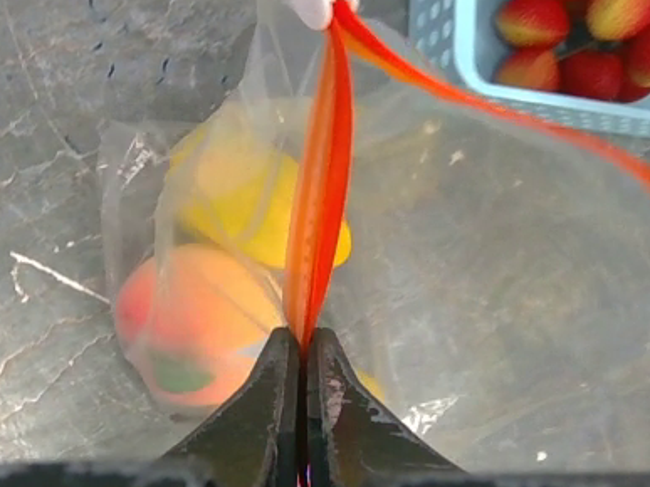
need distance the point at (x=121, y=329) to the point at (x=98, y=262)
I need it in centimetres.

Straight-line distance, the point at (x=121, y=329) to the point at (x=98, y=262): 4 centimeters.

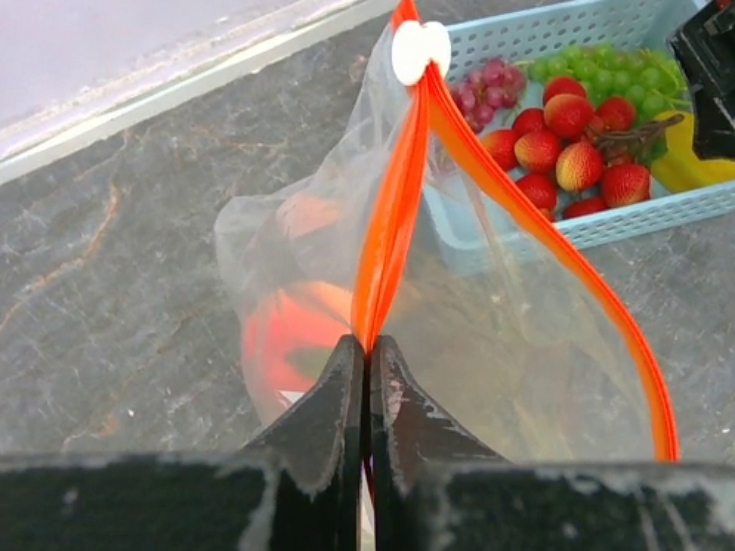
need distance the point at (x=253, y=139) to the point at (x=232, y=24)
I need it in centimetres.

Straight-line distance, the point at (x=253, y=139) to the point at (x=232, y=24): 14 centimeters.

